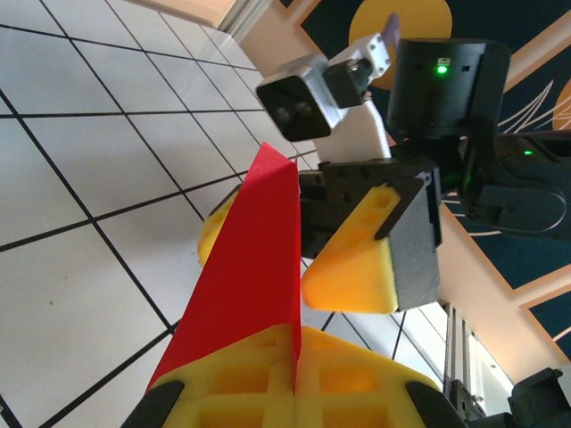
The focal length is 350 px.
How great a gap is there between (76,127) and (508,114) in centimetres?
64.1

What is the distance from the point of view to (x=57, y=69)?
12.70 inches

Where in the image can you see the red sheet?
[254,268]

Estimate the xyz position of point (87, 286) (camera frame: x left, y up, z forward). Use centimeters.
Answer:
(13.0, -4.7, 23.2)

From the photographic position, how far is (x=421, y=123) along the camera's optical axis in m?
0.23

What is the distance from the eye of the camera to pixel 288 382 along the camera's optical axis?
2.52 inches

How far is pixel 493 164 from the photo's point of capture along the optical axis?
22.9 cm

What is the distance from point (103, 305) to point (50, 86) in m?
0.21

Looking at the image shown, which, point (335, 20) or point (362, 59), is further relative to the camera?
point (335, 20)

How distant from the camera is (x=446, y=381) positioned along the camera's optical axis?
50.9cm

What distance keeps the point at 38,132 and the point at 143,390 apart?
0.21 meters

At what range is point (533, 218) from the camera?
0.22 metres

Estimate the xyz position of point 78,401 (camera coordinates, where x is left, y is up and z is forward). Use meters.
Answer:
(0.113, -0.103, 0.193)

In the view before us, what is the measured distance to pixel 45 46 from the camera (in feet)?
1.08

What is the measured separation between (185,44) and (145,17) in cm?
6.3

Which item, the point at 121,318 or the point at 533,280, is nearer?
the point at 121,318

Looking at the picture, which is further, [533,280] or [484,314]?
[484,314]

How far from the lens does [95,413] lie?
0.641 feet
